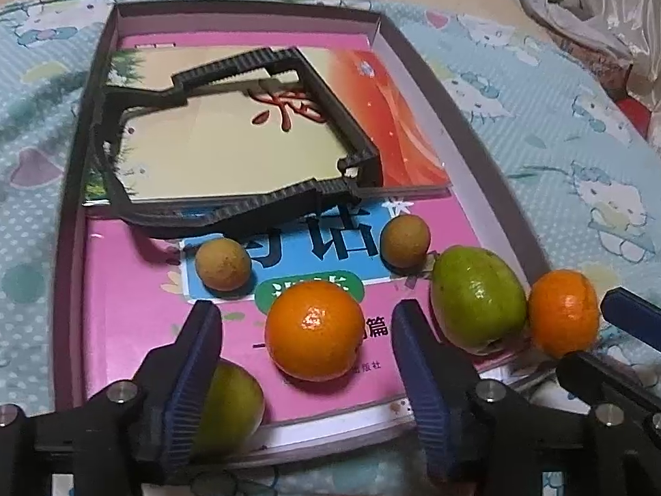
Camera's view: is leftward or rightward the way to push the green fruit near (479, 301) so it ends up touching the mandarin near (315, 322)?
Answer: leftward
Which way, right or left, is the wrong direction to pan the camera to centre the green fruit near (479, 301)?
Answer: left
